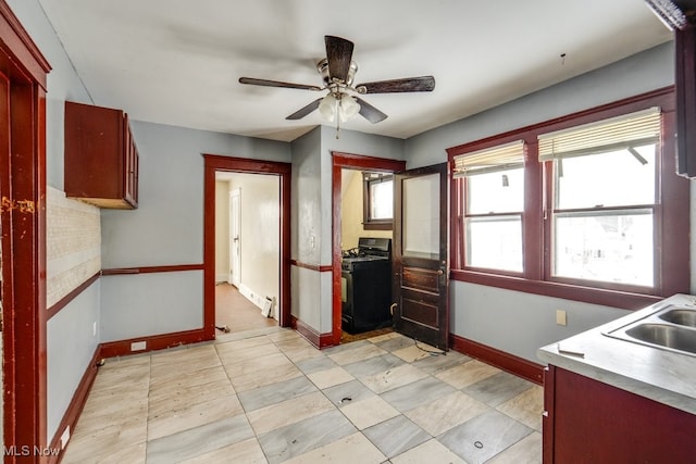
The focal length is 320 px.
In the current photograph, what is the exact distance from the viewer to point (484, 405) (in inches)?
91.6

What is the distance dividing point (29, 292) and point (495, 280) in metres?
3.27

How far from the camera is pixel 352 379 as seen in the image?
2746 millimetres

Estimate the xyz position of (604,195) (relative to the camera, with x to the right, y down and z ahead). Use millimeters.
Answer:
(1910, -276, 2359)

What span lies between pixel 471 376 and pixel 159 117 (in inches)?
154

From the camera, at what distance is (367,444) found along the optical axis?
1.92 meters

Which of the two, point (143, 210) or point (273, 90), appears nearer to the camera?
point (273, 90)

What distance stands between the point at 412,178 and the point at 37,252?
3323 millimetres

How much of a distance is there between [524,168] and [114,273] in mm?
4078

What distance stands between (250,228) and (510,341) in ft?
14.8

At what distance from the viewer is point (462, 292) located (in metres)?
3.34

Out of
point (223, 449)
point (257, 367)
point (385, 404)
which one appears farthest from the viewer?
point (257, 367)

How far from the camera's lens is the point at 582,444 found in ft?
3.52

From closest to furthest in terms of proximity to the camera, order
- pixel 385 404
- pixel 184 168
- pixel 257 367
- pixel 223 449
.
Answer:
pixel 223 449, pixel 385 404, pixel 257 367, pixel 184 168

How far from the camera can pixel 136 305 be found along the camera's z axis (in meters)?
3.33

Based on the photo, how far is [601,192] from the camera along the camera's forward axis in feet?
7.79

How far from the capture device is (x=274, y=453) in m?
1.85

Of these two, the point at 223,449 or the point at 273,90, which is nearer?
the point at 223,449

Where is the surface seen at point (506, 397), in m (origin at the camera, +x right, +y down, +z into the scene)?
(1.22, 1.28, 2.45)

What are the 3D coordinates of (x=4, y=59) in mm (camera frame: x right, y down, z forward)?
(-1400, -706, 1291)

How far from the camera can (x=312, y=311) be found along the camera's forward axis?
144 inches

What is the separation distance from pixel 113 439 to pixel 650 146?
13.0 feet
